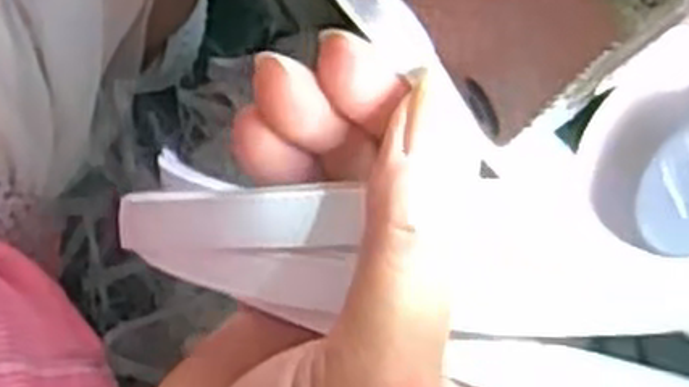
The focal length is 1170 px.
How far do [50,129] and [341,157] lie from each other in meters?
0.335

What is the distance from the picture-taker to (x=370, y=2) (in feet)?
0.786

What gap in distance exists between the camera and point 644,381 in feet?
0.839

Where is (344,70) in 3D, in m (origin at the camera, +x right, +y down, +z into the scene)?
(0.000, -0.026, 0.242)

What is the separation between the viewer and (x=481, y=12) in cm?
15.1

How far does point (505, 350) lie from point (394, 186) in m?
0.046

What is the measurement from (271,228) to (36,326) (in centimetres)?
27.2

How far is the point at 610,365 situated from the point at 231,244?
86 millimetres

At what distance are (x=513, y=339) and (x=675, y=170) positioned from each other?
0.280 ft

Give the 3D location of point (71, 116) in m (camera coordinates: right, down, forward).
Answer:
(-0.136, -0.038, 0.579)

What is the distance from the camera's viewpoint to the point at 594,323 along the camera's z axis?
0.251 metres

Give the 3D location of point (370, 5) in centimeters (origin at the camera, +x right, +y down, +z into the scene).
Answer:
(0.5, -3.9, 24.0)

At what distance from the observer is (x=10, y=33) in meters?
0.529

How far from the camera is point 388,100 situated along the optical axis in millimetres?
245

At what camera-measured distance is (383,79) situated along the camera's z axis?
0.243 m

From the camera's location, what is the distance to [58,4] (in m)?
0.556

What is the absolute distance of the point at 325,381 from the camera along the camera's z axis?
225 mm
